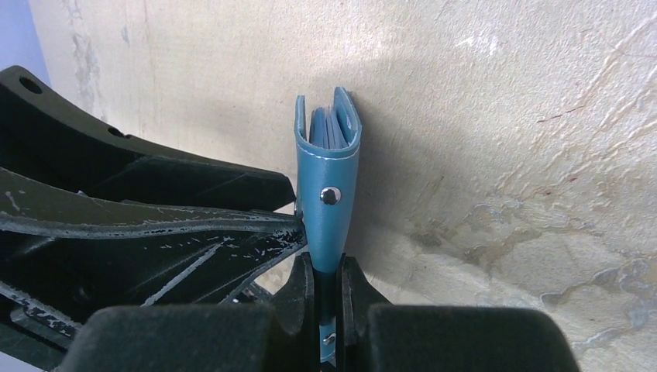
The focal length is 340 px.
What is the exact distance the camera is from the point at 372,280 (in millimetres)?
190

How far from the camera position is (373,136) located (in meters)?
0.163

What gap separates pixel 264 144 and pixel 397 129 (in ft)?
0.326

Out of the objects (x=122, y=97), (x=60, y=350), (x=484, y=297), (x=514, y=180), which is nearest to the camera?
(x=60, y=350)

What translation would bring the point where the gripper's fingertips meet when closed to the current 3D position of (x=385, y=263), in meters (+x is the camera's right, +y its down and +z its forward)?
(0.030, 0.004, 0.035)

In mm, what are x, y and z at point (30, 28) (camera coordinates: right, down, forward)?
(-468, -249, 513)

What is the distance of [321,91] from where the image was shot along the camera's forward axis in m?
0.177

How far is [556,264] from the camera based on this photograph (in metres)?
0.125

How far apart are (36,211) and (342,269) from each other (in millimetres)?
92

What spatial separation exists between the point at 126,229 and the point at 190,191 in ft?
0.170

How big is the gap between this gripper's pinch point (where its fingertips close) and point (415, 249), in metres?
0.047

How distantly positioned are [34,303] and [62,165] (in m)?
0.060

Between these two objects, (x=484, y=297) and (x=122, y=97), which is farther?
(x=122, y=97)

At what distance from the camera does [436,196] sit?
5.92 inches

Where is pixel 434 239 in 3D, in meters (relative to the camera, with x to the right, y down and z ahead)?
(0.047, 0.023, 0.157)

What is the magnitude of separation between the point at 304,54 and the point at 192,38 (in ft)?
0.373

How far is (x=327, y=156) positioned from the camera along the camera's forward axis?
10.3 centimetres

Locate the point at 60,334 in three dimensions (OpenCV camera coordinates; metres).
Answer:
(-0.026, 0.014, 0.031)

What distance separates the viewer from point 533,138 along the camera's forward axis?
0.119 m

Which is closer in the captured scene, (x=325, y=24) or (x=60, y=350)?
(x=60, y=350)

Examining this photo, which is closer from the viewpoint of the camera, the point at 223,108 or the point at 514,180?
the point at 514,180

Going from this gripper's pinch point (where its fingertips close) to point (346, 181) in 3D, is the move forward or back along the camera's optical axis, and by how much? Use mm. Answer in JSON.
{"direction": "back", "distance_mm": 38}

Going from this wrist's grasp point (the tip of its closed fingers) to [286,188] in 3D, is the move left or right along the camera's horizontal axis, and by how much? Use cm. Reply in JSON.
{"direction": "left", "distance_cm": 2.2}

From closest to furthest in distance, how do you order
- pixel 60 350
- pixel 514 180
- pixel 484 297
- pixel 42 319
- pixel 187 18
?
pixel 60 350, pixel 42 319, pixel 514 180, pixel 484 297, pixel 187 18

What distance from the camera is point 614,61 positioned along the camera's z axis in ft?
0.328

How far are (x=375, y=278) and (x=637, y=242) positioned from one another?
0.115m

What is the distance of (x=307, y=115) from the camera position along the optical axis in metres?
0.187
